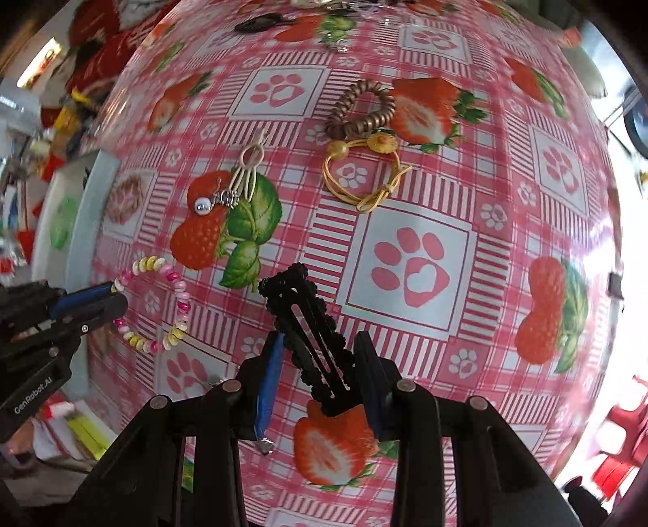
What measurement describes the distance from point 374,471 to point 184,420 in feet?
0.444

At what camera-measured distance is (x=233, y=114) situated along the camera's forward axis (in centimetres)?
16.9

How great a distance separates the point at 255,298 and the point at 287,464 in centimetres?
12.1

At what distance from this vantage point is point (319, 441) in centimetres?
13.7

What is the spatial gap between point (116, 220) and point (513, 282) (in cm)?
33.7

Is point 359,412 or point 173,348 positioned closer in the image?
point 359,412

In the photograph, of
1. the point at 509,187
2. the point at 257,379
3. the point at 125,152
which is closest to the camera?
the point at 257,379

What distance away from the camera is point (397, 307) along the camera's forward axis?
0.136 metres

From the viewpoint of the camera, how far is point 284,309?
125 mm

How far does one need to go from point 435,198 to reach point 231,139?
0.156 m

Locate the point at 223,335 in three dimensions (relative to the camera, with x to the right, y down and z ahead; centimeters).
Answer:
(-6.3, 3.9, 15.5)

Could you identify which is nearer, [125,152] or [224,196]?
[224,196]

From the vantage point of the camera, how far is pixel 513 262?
4.88 inches

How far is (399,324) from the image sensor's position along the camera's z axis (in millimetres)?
135

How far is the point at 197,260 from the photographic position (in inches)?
6.37

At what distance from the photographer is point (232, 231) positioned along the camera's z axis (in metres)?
0.159

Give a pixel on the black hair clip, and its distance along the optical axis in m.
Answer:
[316, 345], 0.125 m

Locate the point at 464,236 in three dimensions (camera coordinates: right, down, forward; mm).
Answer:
(89, -24, 132)
